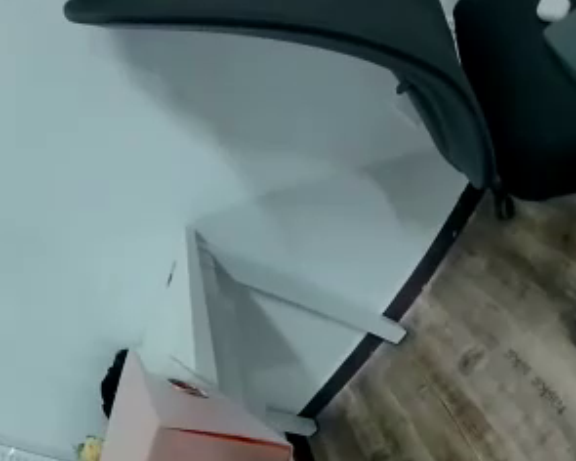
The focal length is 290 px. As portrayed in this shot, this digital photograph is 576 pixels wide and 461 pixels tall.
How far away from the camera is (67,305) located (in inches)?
24.43

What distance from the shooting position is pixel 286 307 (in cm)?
82.7

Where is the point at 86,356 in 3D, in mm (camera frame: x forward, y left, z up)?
(666, 575, -344)

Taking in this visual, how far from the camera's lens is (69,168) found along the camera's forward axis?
566 millimetres

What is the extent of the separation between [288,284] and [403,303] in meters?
0.416

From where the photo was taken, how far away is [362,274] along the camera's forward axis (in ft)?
2.934

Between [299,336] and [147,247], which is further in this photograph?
[299,336]

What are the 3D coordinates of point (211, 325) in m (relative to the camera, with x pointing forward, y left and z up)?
(0.361, 0.094, -0.120)

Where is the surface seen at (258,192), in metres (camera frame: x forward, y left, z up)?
(0.736, 0.067, 0.091)

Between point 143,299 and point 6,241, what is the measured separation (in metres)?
0.398

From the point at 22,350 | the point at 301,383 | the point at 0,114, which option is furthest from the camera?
the point at 301,383

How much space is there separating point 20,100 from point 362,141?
0.785 metres

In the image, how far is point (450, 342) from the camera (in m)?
0.828

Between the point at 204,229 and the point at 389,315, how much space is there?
0.645 m

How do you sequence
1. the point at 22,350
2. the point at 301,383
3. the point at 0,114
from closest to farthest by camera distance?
the point at 0,114, the point at 22,350, the point at 301,383

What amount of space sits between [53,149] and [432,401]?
3.782ft

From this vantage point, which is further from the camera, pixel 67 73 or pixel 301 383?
pixel 301 383

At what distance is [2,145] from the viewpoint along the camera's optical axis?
49.1 centimetres

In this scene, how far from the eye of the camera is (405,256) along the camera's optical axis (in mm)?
927

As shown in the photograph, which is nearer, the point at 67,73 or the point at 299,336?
the point at 67,73

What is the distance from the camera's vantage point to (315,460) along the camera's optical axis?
88.9 centimetres

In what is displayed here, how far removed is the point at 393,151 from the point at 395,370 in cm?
62.7

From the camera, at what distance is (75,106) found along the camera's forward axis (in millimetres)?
544
